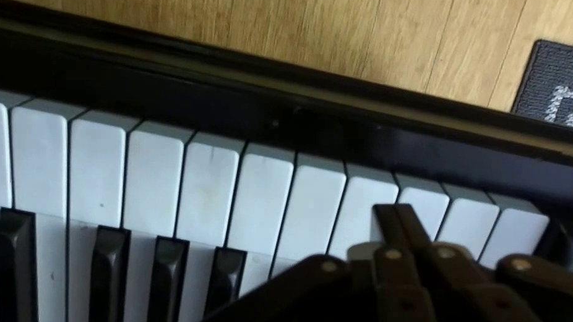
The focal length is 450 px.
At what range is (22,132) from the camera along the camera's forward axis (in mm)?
193

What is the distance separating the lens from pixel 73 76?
0.204 meters

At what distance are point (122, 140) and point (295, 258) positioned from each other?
0.093 m

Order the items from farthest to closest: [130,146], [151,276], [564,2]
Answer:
[564,2], [151,276], [130,146]

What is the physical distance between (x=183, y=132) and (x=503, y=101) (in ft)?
3.026

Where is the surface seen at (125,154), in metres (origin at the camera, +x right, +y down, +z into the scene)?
(-0.068, -0.002, 0.196)

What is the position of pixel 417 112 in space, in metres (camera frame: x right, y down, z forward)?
(0.068, -0.025, 0.233)

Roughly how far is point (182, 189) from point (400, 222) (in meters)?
0.099

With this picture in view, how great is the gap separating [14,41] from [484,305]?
20.5cm

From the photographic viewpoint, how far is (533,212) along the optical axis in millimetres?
200

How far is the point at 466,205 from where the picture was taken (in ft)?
0.651

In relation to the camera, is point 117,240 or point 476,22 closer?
point 117,240

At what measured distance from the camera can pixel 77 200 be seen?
0.669 ft

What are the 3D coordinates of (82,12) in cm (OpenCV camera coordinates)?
(-40.3, -29.3, 93.8)

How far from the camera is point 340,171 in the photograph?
0.199m

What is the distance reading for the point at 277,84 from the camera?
8.69 inches

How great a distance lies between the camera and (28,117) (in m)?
0.191

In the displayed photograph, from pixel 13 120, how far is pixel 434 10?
877 millimetres

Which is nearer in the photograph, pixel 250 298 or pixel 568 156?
pixel 250 298

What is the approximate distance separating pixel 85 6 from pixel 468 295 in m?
0.999

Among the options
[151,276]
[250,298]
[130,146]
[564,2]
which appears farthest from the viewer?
[564,2]

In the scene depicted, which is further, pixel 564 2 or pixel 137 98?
pixel 564 2

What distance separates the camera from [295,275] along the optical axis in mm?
115
